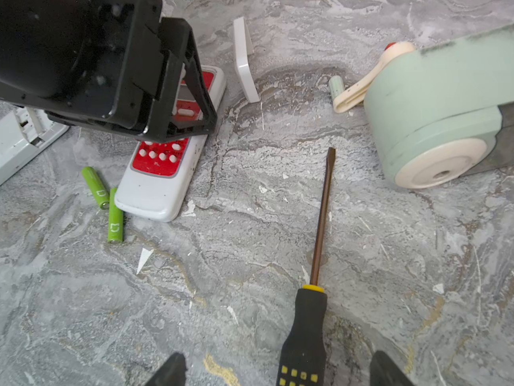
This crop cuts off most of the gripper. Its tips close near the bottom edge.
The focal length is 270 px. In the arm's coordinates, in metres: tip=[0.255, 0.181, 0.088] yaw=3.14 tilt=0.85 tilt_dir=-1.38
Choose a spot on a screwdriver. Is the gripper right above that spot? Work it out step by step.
Screwdriver: at (308, 324)
Spot straight below the gripper: (295, 352)
Offset right in the picture: about 0.007 m
Offset up in the picture: about 0.013 m
Picture right, in the arm's axes = (cos(yaw), sin(yaw)) = (cos(3.14), sin(3.14)) = (-1.000, 0.002)
Picture up, in the arm's axes = (-sin(yaw), cos(yaw)) = (-0.002, -1.000)
Move = offset right * picture right + offset up * picture up = 0.007 * (-1.000, 0.002) + 0.013 * (-0.002, -1.000) = (-0.007, -0.013) m
New position = tip + move = (0.255, 0.181) + (-0.007, -0.013) = (0.248, 0.168) m
Length of the move = sqrt((-0.007)^2 + (-0.013)^2) = 0.015 m
Lined up (within 0.02 m)? 0.015 < 0.02, so yes
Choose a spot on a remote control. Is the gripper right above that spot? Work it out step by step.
Remote control: at (161, 179)
Spot straight below the gripper: (295, 352)
Offset right in the picture: about -0.100 m
Offset up in the picture: about 0.111 m
Picture right, in the arm's axes = (cos(yaw), sin(yaw)) = (cos(3.14), sin(3.14)) = (-1.000, 0.002)
Picture up, in the arm's axes = (-sin(yaw), cos(yaw)) = (-0.002, -1.000)
Move = offset right * picture right + offset up * picture up = -0.100 * (-1.000, 0.002) + 0.111 * (-0.002, -1.000) = (0.100, -0.111) m
New position = tip + move = (0.255, 0.181) + (0.100, -0.111) = (0.355, 0.070) m
Length of the move = sqrt(0.100^2 + (-0.111)^2) = 0.149 m
Lined up (within 0.02 m)? 0.149 >= 0.02, so no
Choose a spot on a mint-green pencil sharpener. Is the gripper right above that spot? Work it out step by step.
Mint-green pencil sharpener: at (462, 105)
Spot straight below the gripper: (295, 352)
Offset right in the picture: about 0.093 m
Offset up in the picture: about 0.108 m
Picture right, in the arm's axes = (cos(yaw), sin(yaw)) = (cos(3.14), sin(3.14)) = (-1.000, 0.002)
Picture up, in the arm's axes = (-sin(yaw), cos(yaw)) = (-0.002, -1.000)
Move = offset right * picture right + offset up * picture up = 0.093 * (-1.000, 0.002) + 0.108 * (-0.002, -1.000) = (-0.093, -0.108) m
New position = tip + move = (0.255, 0.181) + (-0.093, -0.108) = (0.162, 0.073) m
Length of the move = sqrt((-0.093)^2 + (-0.108)^2) = 0.143 m
Lined up (within 0.02 m)? 0.143 >= 0.02, so no
